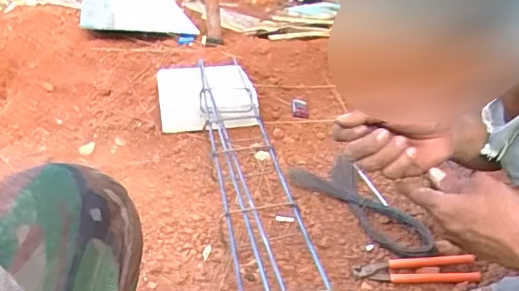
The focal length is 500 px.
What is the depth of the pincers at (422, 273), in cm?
92.6
